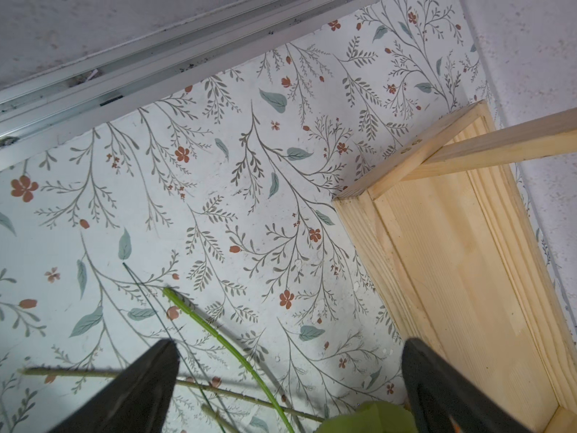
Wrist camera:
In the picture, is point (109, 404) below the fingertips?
yes
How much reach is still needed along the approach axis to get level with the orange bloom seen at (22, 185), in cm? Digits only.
12.4
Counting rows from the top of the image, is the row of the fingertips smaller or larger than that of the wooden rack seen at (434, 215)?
larger
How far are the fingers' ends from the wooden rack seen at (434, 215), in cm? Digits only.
31.6
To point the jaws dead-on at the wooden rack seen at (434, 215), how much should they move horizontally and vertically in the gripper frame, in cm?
right 19.5; down 6.7
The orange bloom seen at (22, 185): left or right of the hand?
left
